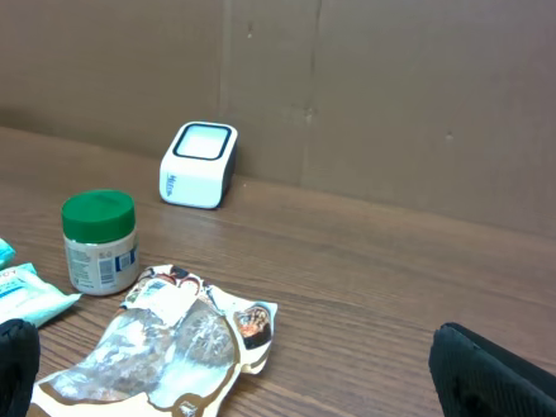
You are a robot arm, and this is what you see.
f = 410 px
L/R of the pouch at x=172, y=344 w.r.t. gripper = Left.
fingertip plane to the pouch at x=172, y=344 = 6.4 in.
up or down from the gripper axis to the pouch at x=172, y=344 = Down.
